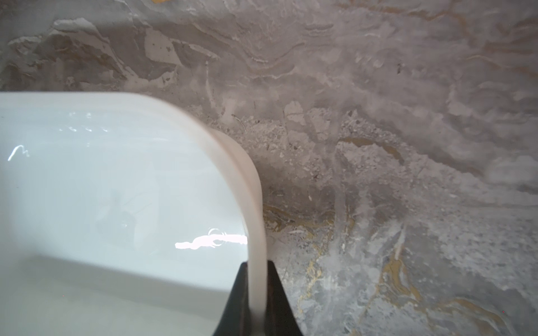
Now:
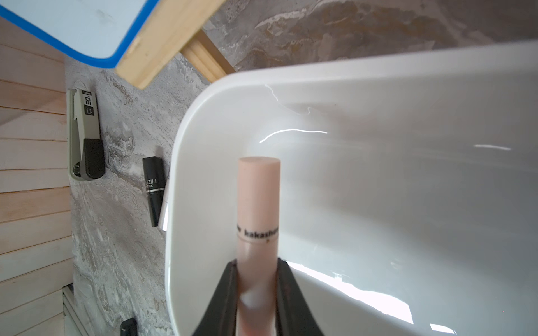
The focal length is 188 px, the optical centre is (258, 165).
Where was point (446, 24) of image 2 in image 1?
[116, 60]
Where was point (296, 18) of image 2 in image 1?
[36, 42]
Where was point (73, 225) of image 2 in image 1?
out of view
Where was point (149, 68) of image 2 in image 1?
out of view
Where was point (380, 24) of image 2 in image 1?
[86, 55]
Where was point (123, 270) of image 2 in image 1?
out of view
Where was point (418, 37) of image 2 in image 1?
[105, 67]
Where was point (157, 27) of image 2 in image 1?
out of view
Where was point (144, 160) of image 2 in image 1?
out of view
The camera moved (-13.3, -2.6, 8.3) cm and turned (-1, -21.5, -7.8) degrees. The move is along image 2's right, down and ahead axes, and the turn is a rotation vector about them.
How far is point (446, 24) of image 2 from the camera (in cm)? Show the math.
Same point in image 1: (116, 60)
Lens distortion: small, but non-square pixels can throw off triangulation
Depth ≈ 9.3 cm
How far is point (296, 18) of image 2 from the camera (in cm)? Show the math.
Same point in image 1: (36, 42)
Lens distortion: small, but non-square pixels can throw off triangulation
Depth ≈ 13.5 cm
